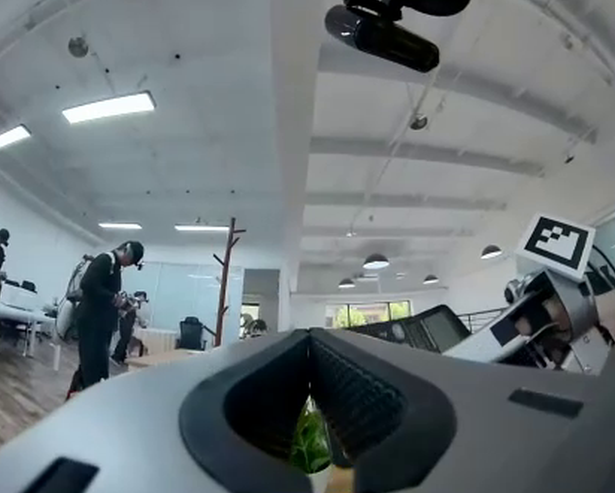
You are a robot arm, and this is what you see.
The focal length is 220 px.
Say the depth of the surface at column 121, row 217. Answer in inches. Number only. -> 209.0
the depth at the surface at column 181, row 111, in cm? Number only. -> 270.4
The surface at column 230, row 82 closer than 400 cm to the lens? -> Yes
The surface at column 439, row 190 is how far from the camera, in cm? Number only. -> 480.5
